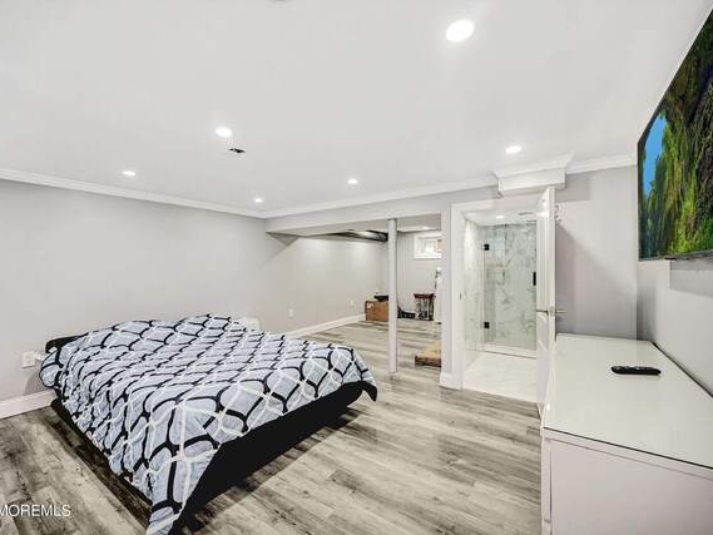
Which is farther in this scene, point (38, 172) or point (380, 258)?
point (380, 258)

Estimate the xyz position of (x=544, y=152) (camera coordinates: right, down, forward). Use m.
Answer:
(1.52, -0.94, 2.57)

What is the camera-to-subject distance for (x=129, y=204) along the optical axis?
3615 millimetres

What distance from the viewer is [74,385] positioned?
245cm

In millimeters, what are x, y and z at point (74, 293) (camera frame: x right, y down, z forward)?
(-2997, 279, 3175)

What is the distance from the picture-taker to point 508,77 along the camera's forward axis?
5.08ft

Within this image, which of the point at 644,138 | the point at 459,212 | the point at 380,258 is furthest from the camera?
the point at 380,258

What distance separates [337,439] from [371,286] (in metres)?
5.79

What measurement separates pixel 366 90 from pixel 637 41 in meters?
1.16

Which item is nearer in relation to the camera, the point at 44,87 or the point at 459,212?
the point at 44,87

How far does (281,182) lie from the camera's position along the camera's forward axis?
3341mm

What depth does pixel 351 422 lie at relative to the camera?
277 cm

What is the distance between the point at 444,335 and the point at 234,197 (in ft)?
10.2

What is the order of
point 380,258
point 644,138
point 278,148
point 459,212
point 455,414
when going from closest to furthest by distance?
point 644,138 < point 278,148 < point 455,414 < point 459,212 < point 380,258

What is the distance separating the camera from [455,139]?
7.54ft

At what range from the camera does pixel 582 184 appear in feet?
9.46

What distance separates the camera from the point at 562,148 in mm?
2496

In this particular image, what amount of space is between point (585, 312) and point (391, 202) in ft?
7.57

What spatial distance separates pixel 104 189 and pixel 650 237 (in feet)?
15.7

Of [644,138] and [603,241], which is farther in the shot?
[603,241]

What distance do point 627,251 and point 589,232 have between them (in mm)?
306

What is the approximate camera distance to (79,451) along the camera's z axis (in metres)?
2.26

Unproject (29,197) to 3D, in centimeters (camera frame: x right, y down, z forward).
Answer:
(-322, -69, 292)
